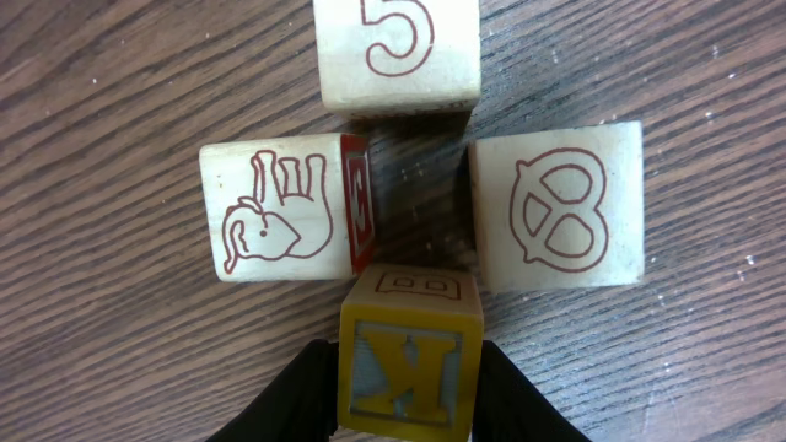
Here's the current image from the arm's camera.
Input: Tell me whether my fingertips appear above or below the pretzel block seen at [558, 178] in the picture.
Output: below
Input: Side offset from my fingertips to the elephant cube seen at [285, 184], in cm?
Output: 2.1 cm left
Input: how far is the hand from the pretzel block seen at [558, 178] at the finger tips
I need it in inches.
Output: about 2.2 in
